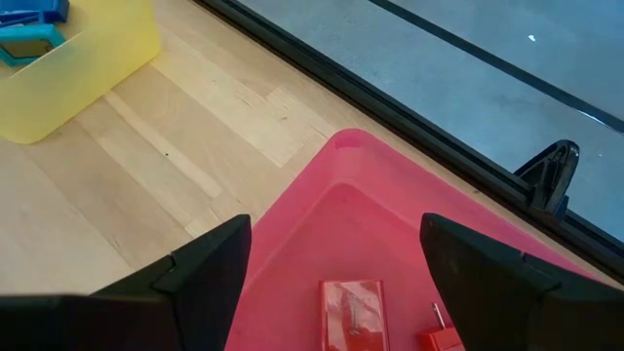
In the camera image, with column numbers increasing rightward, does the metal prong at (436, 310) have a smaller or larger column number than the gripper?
larger
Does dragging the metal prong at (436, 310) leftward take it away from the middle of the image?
no
